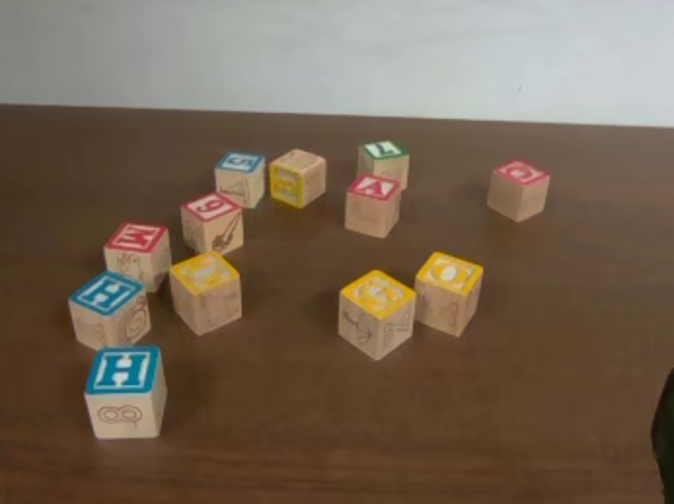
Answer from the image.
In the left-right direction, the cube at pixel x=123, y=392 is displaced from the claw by 8.1 centimeters left.
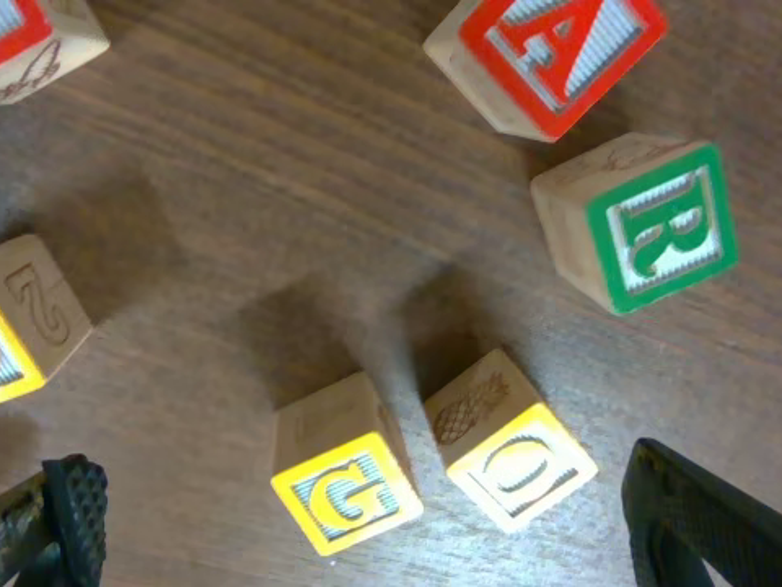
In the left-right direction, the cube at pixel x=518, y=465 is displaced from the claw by 4.5 centimeters right.
